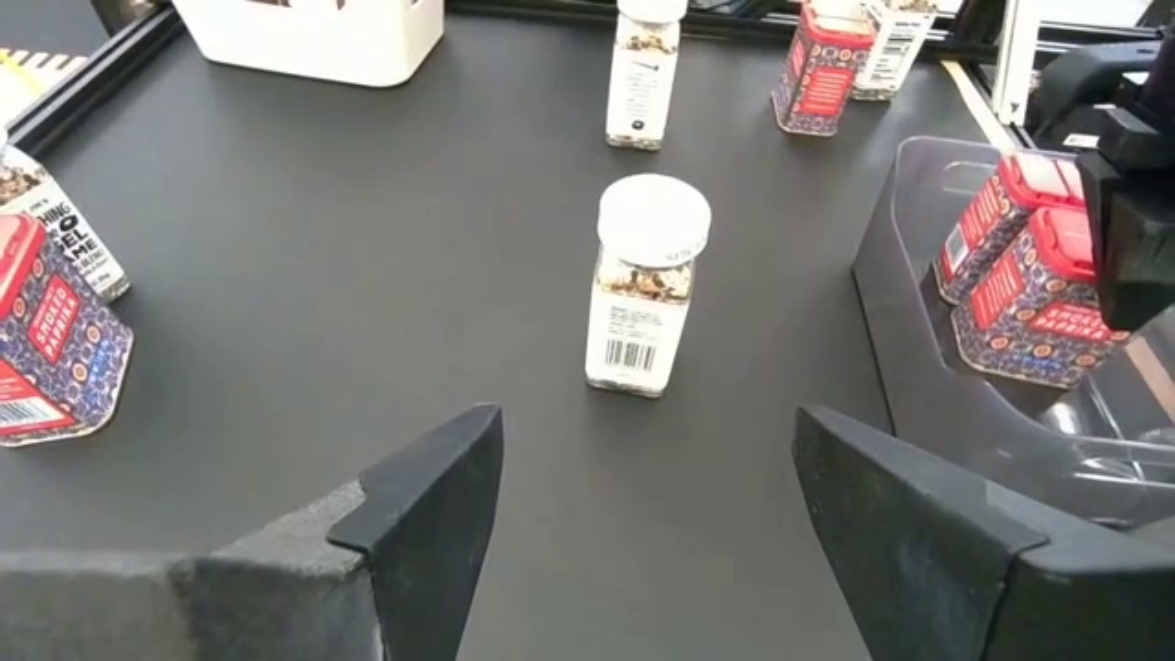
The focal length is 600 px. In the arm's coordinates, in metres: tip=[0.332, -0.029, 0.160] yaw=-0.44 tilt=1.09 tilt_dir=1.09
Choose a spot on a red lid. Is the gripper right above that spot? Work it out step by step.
Red lid: pixel (1058, 226)
Where the gripper would land: below the picture
Error right in the picture ≈ 0.222 m
Error up in the picture ≈ 0.175 m
Picture right, in the arm's axes = (cos(yaw), sin(yaw)) = (cos(-0.44), sin(-0.44)) = (0.905, -0.426)
Picture up, in the arm's axes = (-sin(yaw), cos(yaw)) = (0.426, 0.905)
Move = error right × picture right + error up × picture up = 0.222 × (0.905, -0.426) + 0.175 × (0.426, 0.905) = (0.275, 0.064) m
Target = tip + move = (0.332, -0.029) + (0.275, 0.064) = (0.607, 0.035) m
Length of the move = √(0.275² + 0.064²) = 0.282 m
Lined up (within 0.02 m)? 0.282 ≥ 0.02, so no
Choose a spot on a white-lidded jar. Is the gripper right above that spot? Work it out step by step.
White-lidded jar: pixel (654, 210)
Where the gripper would land: below the picture
Error right in the picture ≈ 0.019 m
Error up in the picture ≈ 0.143 m
Picture right, in the arm's axes = (cos(yaw), sin(yaw)) = (cos(-0.44), sin(-0.44)) = (0.905, -0.426)
Picture up, in the arm's axes = (-sin(yaw), cos(yaw)) = (0.426, 0.905)
Move = error right × picture right + error up × picture up = 0.019 × (0.905, -0.426) + 0.143 × (0.426, 0.905) = (0.078, 0.121) m
Target = tip + move = (0.332, -0.029) + (0.078, 0.121) = (0.410, 0.092) m
Length of the move = √(0.078² + 0.121²) = 0.144 m
Lined up (within 0.02 m)? 0.144 ≥ 0.02, so no
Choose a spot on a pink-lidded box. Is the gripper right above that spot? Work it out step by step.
Pink-lidded box: pixel (67, 342)
Where the gripper would land: below the picture
Error right in the picture ≈ -0.235 m
Error up in the picture ≈ 0.114 m
Picture right, in the arm's axes = (cos(yaw), sin(yaw)) = (cos(-0.44), sin(-0.44)) = (0.905, -0.426)
Picture up, in the arm's axes = (-sin(yaw), cos(yaw)) = (0.426, 0.905)
Move = error right × picture right + error up × picture up = -0.235 × (0.905, -0.426) + 0.114 × (0.426, 0.905) = (-0.164, 0.203) m
Target = tip + move = (0.332, -0.029) + (-0.164, 0.203) = (0.168, 0.174) m
Length of the move = √((-0.164)² + 0.203²) = 0.261 m
Lined up (within 0.02 m)? 0.261 ≥ 0.02, so no
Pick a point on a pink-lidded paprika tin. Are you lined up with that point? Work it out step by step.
Pink-lidded paprika tin: pixel (1034, 336)
Where the gripper would land: below the picture
Error right in the picture ≈ 0.229 m
Error up in the picture ≈ 0.149 m
Picture right, in the arm's axes = (cos(yaw), sin(yaw)) = (cos(-0.44), sin(-0.44)) = (0.905, -0.426)
Picture up, in the arm's axes = (-sin(yaw), cos(yaw)) = (0.426, 0.905)
Move = error right × picture right + error up × picture up = 0.229 × (0.905, -0.426) + 0.149 × (0.426, 0.905) = (0.271, 0.037) m
Target = tip + move = (0.332, -0.029) + (0.271, 0.037) = (0.603, 0.008) m
Length of the move = √(0.271² + 0.037²) = 0.274 m
Lined up (within 0.02 m)? 0.274 ≥ 0.02, so no
